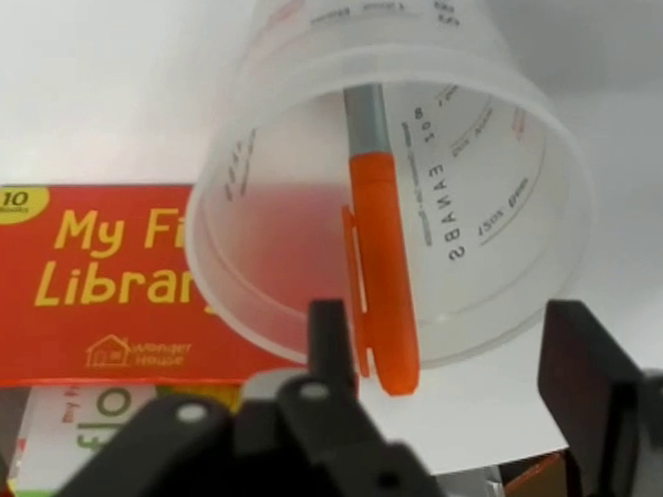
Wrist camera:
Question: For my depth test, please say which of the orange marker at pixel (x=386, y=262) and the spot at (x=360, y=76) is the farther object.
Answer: the orange marker at pixel (x=386, y=262)

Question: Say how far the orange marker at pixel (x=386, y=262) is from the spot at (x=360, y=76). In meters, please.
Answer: 0.061 m

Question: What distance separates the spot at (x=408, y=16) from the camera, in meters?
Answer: 0.183 m

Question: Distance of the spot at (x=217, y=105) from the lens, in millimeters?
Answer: 290 mm

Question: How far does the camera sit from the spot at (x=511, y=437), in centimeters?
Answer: 46.8 cm

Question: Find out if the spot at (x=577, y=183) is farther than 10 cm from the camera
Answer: yep

